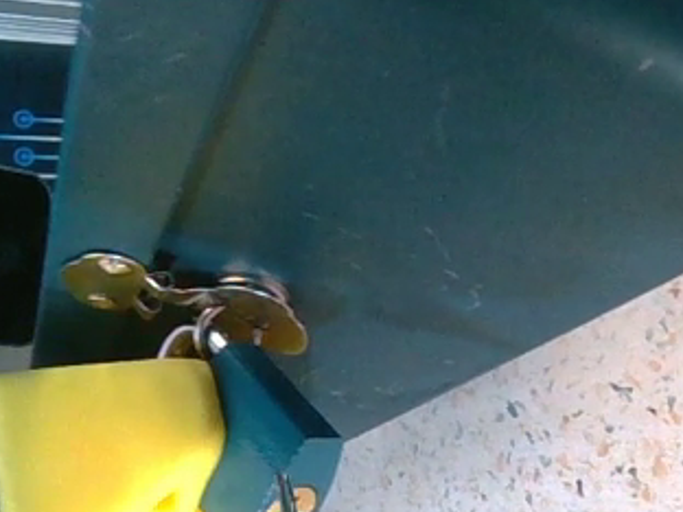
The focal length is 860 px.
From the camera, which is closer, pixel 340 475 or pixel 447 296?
pixel 447 296

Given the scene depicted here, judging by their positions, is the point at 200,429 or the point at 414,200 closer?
the point at 414,200

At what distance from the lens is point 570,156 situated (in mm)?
87

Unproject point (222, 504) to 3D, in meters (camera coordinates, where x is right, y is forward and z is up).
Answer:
(-0.017, 0.123, -0.036)

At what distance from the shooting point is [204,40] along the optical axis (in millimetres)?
75

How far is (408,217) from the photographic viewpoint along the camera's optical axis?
10.3cm

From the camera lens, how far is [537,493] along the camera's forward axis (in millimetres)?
200

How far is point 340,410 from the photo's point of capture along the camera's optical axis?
0.186 metres

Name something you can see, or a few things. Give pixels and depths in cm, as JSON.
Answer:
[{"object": "padlock", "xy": [265, 451], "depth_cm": 11.6}]

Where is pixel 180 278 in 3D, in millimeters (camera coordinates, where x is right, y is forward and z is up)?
(-24, 128, -4)

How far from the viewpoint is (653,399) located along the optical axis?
6.53 inches

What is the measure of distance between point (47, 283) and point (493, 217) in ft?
0.236

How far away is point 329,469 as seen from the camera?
11.8cm

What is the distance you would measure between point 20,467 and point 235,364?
0.115 feet

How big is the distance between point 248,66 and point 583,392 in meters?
0.132

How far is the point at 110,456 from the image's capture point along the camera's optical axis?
0.122 metres

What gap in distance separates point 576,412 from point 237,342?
92 mm

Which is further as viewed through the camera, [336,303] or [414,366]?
[414,366]
